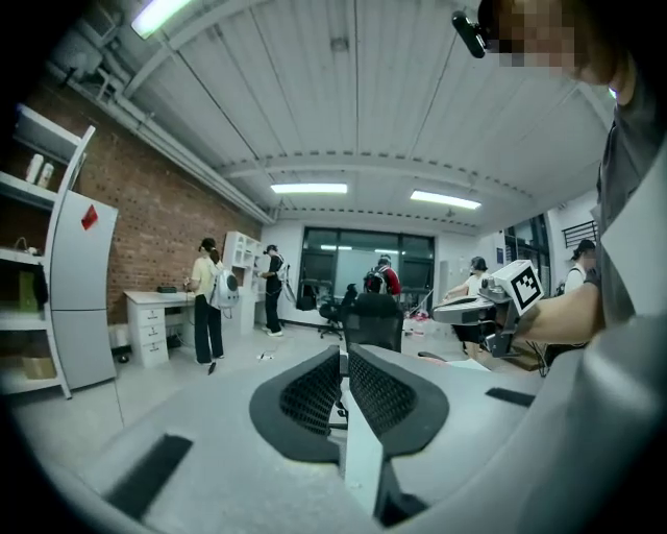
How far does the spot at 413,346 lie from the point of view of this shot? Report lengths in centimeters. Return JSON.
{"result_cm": 267.7}
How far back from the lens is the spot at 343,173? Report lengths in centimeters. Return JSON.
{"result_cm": 237.5}
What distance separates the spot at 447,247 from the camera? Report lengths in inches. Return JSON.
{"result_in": 142.3}
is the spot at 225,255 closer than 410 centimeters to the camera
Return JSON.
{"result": true}
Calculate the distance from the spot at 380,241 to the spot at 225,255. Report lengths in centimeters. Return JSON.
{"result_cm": 362.4}
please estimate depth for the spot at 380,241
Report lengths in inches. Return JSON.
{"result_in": 161.1}
